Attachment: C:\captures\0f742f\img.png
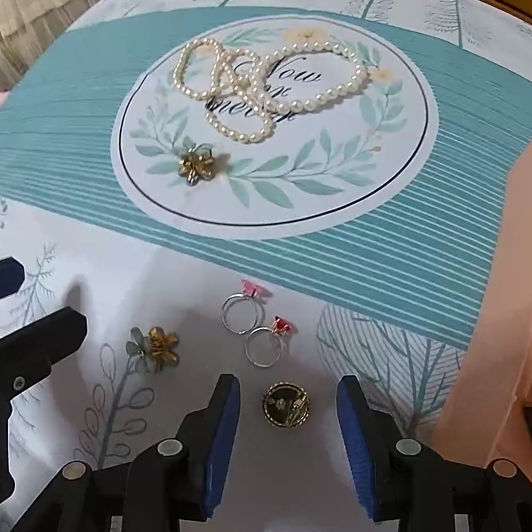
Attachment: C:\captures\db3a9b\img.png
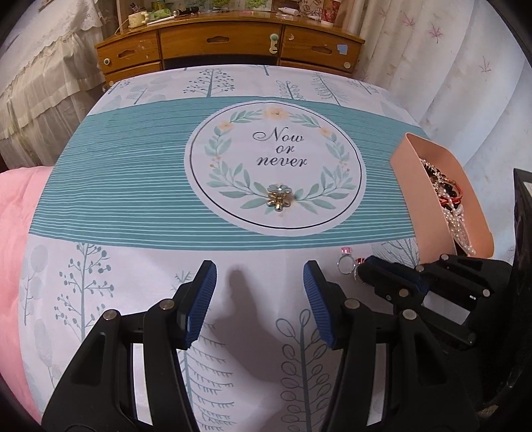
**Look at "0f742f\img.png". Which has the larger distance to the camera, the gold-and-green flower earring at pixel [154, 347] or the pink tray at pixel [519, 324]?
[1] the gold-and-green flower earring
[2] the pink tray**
1

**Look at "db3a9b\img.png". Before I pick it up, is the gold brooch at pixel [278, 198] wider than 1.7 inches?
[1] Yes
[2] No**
2

